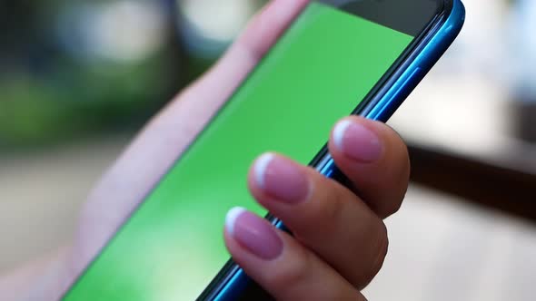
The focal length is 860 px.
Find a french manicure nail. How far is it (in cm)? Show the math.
Pixel: (253, 234)
Edge pixels: (228, 212), (279, 255)
Size in pixels = sqrt((279 - 228)^2 + (255 - 212)^2) = 67 px
Real size: about 1.3 cm
Depth = focal length * real size / size in pixels = 860 * 1.3 / 67 = 16.7 cm
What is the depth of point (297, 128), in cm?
19.8
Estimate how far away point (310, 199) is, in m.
0.165
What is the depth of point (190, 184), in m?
0.224
